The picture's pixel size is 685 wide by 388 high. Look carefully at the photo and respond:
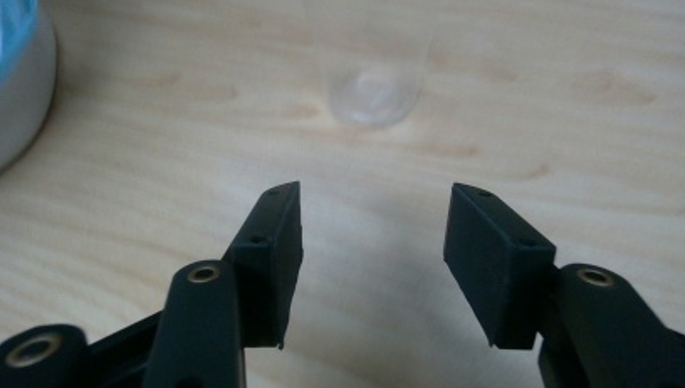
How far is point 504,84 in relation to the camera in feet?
0.656

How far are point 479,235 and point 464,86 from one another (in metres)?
0.140

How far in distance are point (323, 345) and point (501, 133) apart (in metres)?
0.131

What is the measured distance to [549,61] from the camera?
0.208m

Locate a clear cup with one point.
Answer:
[373, 96]

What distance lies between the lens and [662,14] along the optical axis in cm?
22.3

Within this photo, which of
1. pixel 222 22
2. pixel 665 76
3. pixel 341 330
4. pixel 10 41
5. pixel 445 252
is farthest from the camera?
pixel 222 22

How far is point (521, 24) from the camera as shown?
0.226m

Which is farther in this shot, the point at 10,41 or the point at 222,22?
the point at 222,22

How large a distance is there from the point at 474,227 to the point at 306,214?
0.299ft

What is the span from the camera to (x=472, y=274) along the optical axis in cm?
8.7

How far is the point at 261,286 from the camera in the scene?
7.3 cm

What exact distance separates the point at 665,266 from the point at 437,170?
0.315 ft

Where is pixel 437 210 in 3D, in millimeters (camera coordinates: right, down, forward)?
(42, 7, 162)

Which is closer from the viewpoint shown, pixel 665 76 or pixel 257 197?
pixel 257 197

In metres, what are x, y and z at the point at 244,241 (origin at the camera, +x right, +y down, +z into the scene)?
(-0.019, 0.009, 0.072)

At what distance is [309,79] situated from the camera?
0.211 meters

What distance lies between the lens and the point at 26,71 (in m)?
0.176
